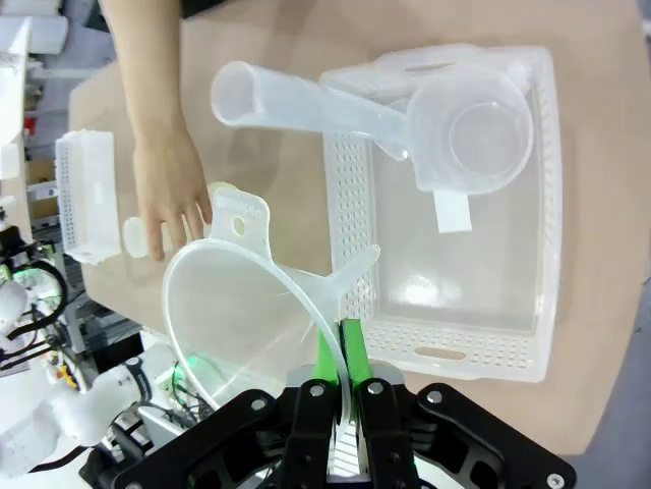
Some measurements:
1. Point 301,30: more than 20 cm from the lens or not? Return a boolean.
true
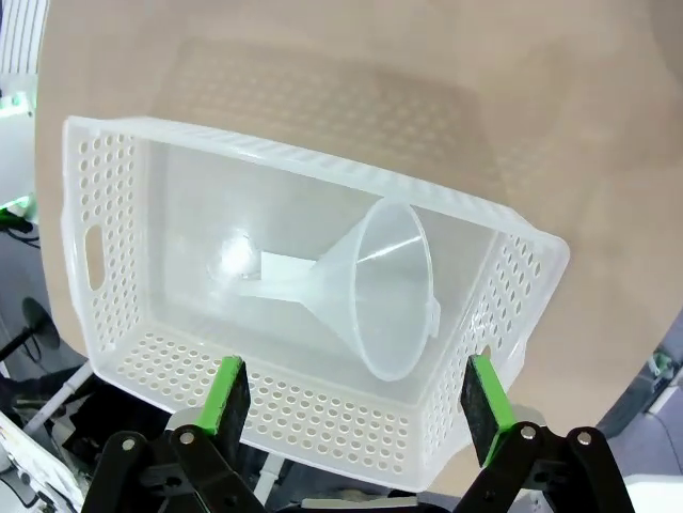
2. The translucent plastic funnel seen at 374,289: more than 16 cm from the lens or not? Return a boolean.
true
